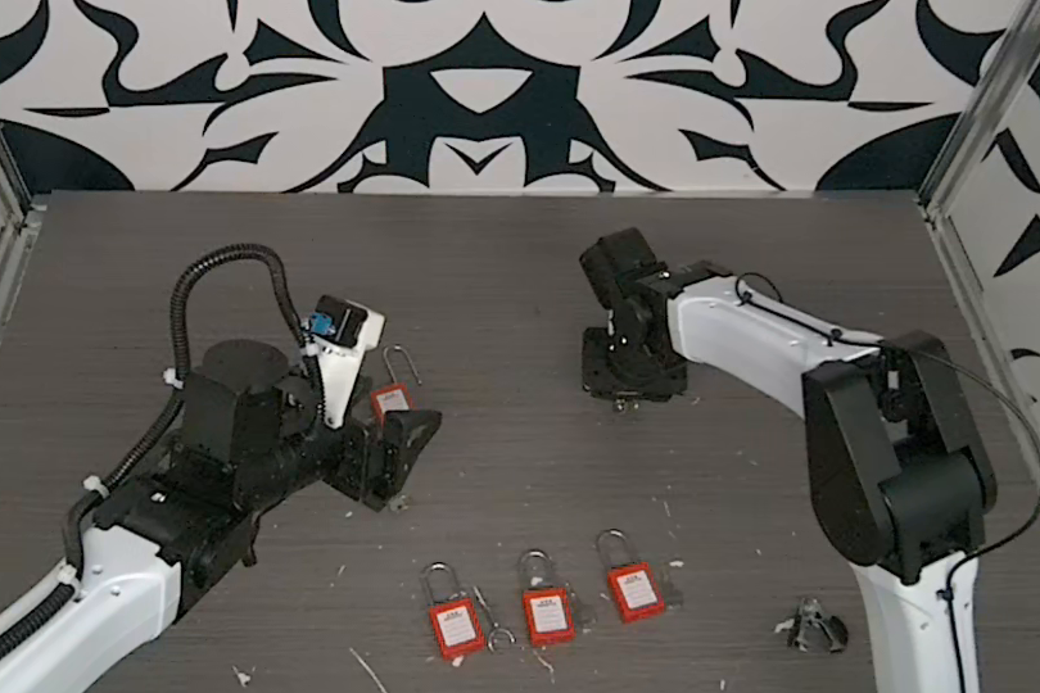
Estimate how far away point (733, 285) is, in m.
0.765
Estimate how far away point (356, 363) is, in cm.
72.4
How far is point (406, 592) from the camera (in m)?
0.913
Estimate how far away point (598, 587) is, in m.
0.912
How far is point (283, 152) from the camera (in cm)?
123.9
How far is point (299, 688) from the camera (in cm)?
85.8
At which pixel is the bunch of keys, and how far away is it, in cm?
(835, 632), 86.8 cm
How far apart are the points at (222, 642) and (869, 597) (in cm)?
54.7
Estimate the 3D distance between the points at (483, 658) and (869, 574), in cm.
37.2
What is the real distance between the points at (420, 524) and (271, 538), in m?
0.244
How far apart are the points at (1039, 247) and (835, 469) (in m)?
0.671
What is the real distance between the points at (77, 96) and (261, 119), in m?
0.217
